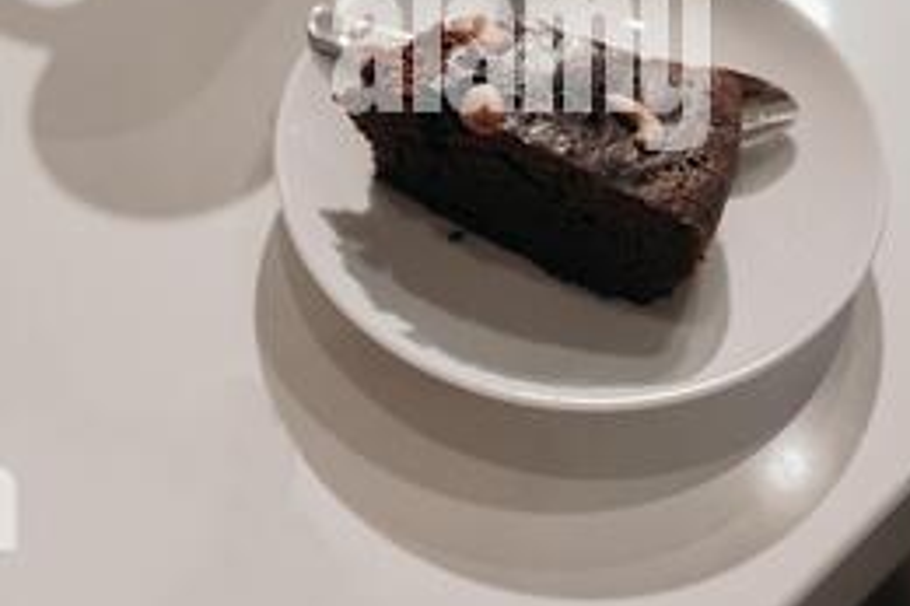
distance from the metal spoon at pixel (x=754, y=89) to the white plate at pixel (x=565, y=324) is roughly 0.095 meters
The estimated depth of the white plate at pixel (x=565, y=324) from the camera is 0.699 meters.
The metal spoon at pixel (x=754, y=89) sits 0.739 meters from the camera.
Measured from the camera, the spot at (x=733, y=520) is 0.673 meters away.
